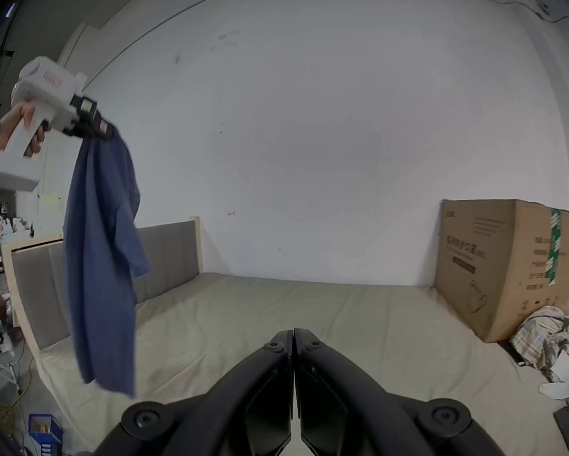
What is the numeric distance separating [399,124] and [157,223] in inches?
71.08

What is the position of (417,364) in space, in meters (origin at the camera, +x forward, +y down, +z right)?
(0.424, 0.380, 0.369)

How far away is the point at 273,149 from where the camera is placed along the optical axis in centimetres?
117.9

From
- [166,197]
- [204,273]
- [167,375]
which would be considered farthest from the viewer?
[166,197]

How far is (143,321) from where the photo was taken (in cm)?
66.9

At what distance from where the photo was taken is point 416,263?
101.2 centimetres

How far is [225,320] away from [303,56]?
151.8 centimetres

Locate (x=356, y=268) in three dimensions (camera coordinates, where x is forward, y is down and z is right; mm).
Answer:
(1111, 222, 399)

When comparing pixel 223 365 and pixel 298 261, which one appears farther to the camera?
pixel 298 261

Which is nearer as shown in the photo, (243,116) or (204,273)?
(243,116)

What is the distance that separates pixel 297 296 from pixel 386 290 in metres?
0.47

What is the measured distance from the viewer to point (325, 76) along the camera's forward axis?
1035 mm

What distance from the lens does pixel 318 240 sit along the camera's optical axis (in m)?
1.16

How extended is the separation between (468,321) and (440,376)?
1.251 feet

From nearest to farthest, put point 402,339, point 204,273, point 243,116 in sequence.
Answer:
point 402,339, point 243,116, point 204,273

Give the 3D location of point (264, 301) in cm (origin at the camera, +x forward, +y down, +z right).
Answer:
(91.8, 33.3, -9.2)

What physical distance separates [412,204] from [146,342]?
4.402 ft

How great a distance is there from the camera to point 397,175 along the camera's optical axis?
3.267 feet

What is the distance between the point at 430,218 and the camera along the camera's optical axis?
3.165 feet

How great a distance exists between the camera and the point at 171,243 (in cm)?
109.7

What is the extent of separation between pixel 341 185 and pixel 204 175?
88.8cm

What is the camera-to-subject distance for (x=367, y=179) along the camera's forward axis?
3.439 feet

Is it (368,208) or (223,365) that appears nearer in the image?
(223,365)
